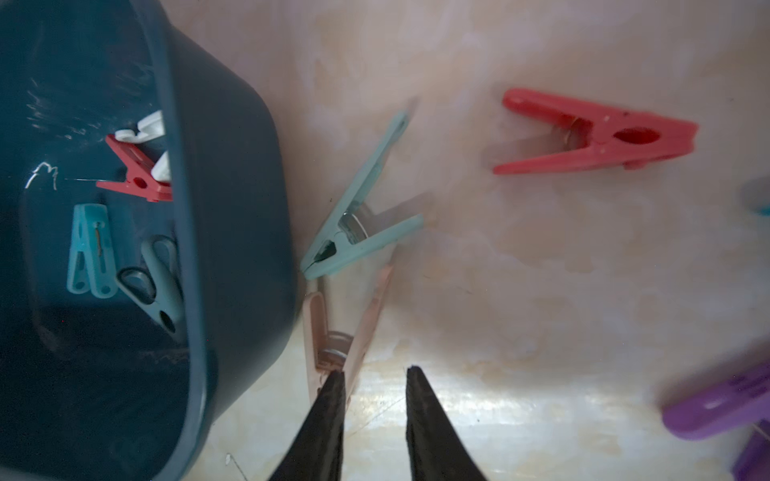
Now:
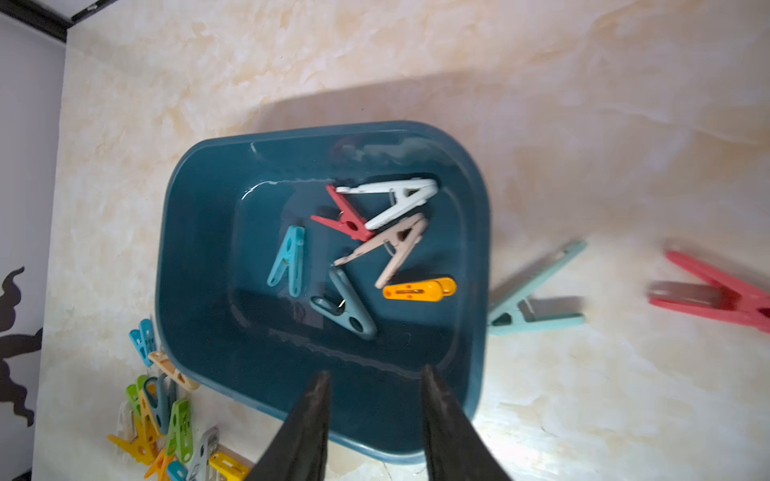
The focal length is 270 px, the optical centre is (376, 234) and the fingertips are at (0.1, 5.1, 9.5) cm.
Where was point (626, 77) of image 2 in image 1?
out of view
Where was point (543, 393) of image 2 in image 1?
[402, 337]
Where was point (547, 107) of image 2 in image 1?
out of view
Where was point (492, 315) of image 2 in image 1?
[311, 250]
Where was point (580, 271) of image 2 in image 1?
[415, 160]
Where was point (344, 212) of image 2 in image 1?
[129, 167]
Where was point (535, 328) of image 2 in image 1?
[364, 249]
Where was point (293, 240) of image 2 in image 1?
[85, 224]
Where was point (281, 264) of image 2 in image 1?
[79, 260]
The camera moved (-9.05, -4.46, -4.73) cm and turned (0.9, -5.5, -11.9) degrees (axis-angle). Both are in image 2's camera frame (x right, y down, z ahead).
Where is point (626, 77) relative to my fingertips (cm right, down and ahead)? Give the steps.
Same point in image 1: out of view, so can't triangulate
Depth ≈ 16.1 cm
Right of the camera ≈ 15.0 cm
Down from the camera ≈ -8.8 cm
From the fingertips = (right, down, depth) - fingertips = (15.0, -8.8, 16.1) - (0.1, 5.1, 9.5) = (14.9, -13.9, 6.6) cm
Between the fingers? no
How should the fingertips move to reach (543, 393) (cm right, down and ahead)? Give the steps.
Same point in image 1: (402, 337)
Lens distortion: small
Corrected for the turn = (402, 337) rotated by (-0.9, 5.5, 11.9) degrees = (406, 349)
Shift in x = 406 - 543 = -137 px
Pixels from centre = 406 - 376 = 30 px
Depth = (focal length · move right - pixels from centre · move ahead) / shift = (270 · (-9.05) - 30 · (-4.73)) / (-137) = (-2443.5 - (-141.9)) / (-137) = -2301.6 / (-137) = 16.8 cm
Right of the camera ≈ 10.4 cm
Down from the camera ≈ 9.3 cm
From the fingertips = (right, down, depth) - fingertips = (10.4, 9.3, 16.8) - (0.1, 5.1, 9.5) = (10.3, 4.2, 7.3) cm
Between the fingers? no
